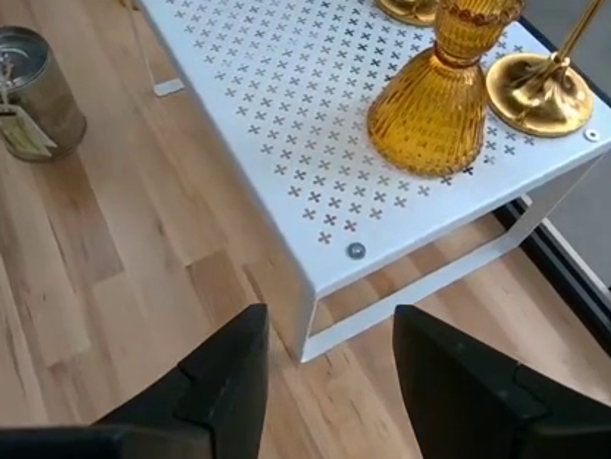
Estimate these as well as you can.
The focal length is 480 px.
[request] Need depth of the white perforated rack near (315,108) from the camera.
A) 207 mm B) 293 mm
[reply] B
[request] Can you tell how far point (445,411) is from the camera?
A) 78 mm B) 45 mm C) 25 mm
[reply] A
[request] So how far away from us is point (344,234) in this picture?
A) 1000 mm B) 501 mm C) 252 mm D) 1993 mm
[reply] C
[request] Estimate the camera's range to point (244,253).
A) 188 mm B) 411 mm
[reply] B
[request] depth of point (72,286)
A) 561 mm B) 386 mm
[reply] B
